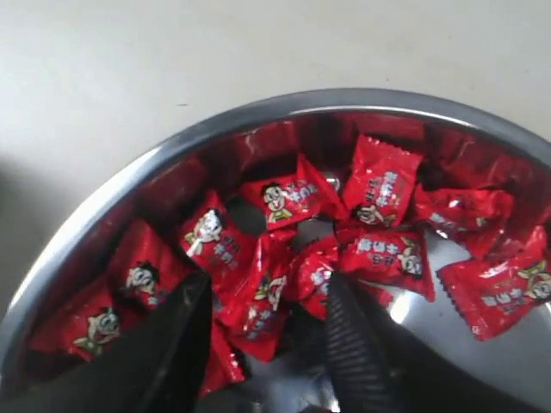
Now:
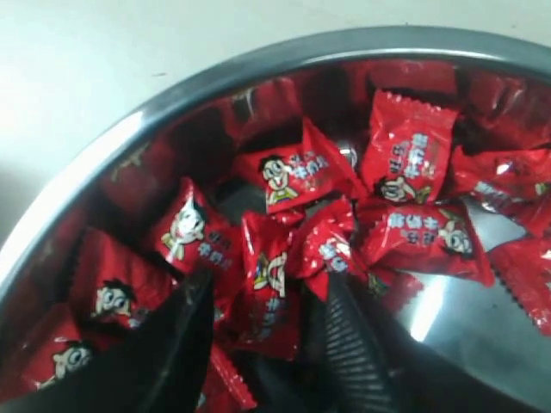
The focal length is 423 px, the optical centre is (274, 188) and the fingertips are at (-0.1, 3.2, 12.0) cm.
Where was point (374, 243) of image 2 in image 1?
[348, 257]
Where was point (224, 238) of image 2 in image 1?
[235, 243]
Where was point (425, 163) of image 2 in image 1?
[393, 195]
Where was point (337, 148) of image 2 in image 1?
[324, 177]
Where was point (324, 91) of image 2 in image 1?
[318, 132]
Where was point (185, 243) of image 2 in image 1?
[204, 242]
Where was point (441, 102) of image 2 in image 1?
[410, 148]
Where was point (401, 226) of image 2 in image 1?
[368, 250]
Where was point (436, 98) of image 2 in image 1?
[407, 144]
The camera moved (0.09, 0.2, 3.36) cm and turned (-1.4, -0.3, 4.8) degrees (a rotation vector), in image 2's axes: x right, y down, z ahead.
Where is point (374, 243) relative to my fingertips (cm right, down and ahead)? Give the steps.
Same point in image 1: (348, 257)
Lens distortion: small
Without the rotation = (348, 257) rotated by (1.4, 0.3, -4.8) degrees = (355, 240)
Parallax in x = 355 − 374 = -19 px
Pixels from centre = 355 − 274 = 81 px
Depth = (focal length × move right − pixels from centre × move ahead) ÷ parallax = (423 × 0.09 − 81 × 3.36) ÷ (-19) = (38.07 − 272.16) ÷ (-19) = -234.09 ÷ (-19) = 12.3 cm
Right of the camera = (x − centre x) × depth ÷ focal length = (374 − 274) × 12.3 ÷ 423 = 2.9 cm
Down from the camera = (y − centre y) × depth ÷ focal length = (243 − 188) × 12.3 ÷ 423 = 1.6 cm
Offset = (right, down, depth) − fingertips = (2.9, 1.6, 12.3) − (-0.1, 3.2, 12.0) = (3.0, -1.6, 0.3) cm
Between the fingers? maybe
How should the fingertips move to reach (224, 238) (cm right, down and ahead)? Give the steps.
Same point in image 1: (235, 243)
Lens distortion: small, but the shift is too small to rely on once the turn is undone
Estimated depth ≈ 12.6 cm
Right of the camera = (x − centre x) × depth ÷ focal length = (224 − 274) × 12.6 ÷ 423 = -1.5 cm
Down from the camera = (y − centre y) × depth ÷ focal length = (238 − 188) × 12.6 ÷ 423 = 1.5 cm
Offset = (right, down, depth) − fingertips = (-1.5, 1.5, 12.6) − (-0.1, 3.2, 12.0) = (-1.4, -1.7, 0.6) cm
Between the fingers? maybe
